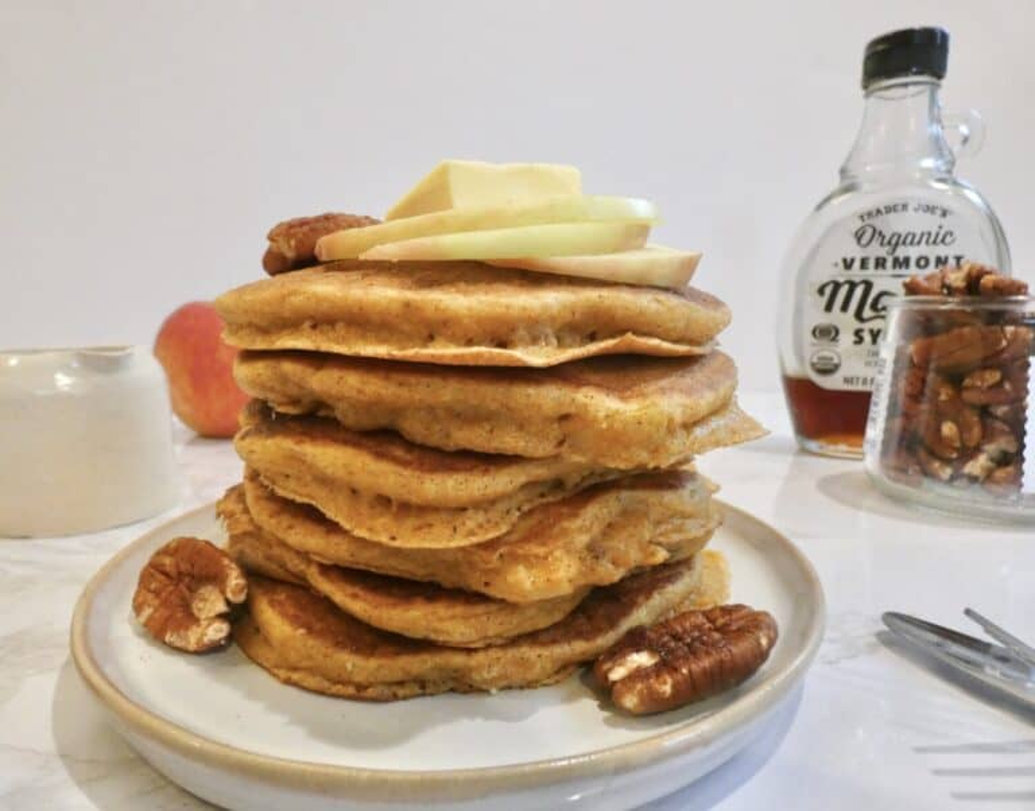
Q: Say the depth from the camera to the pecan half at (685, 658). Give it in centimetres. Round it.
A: 19 centimetres
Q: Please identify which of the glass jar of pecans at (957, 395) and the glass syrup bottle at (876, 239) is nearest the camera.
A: the glass jar of pecans
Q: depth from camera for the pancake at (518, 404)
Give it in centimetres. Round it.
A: 19 centimetres
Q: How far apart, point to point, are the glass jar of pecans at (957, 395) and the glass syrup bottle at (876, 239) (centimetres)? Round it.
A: 10 centimetres
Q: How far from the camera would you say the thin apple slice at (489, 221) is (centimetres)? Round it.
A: 21 centimetres
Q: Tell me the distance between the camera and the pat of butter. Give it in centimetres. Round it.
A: 23 centimetres
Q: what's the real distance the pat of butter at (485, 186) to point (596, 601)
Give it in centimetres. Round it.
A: 9 centimetres
